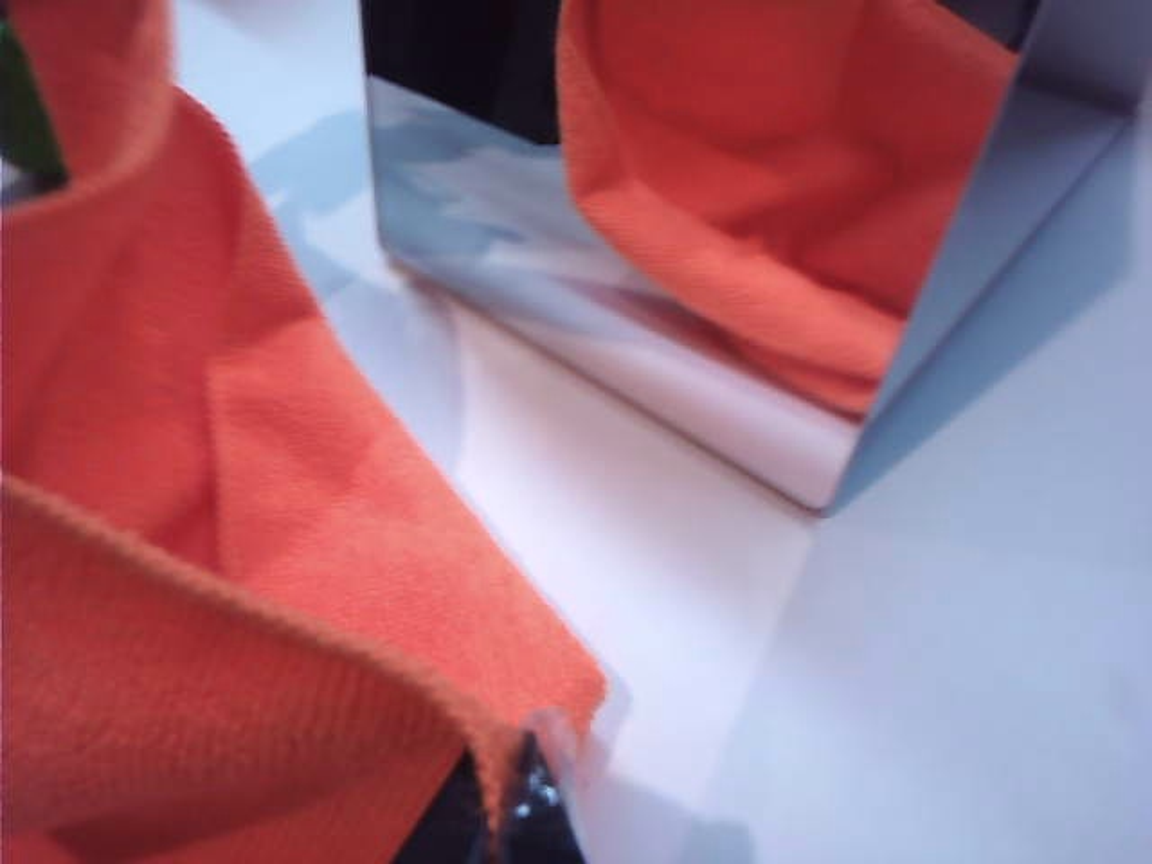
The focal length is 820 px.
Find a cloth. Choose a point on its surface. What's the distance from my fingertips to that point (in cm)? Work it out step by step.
Where the fingertips would meet: at (509, 748), depth ≈ 9.6 cm
Cloth: at (825, 171), depth ≈ 17.6 cm
Ahead = object depth − fingertip depth = 17.6 − 9.6 = 8.0 cm
Right of the fingertips ≈ 6.0 cm
Down from the fingertips ≈ -9.2 cm
Distance = √(ahead² + right² + down²) = √(8.0² + 6.0² + (-9.2)²) = 13.6 cm
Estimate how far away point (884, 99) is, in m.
0.159
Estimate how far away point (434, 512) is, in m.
0.215
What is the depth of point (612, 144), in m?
0.204
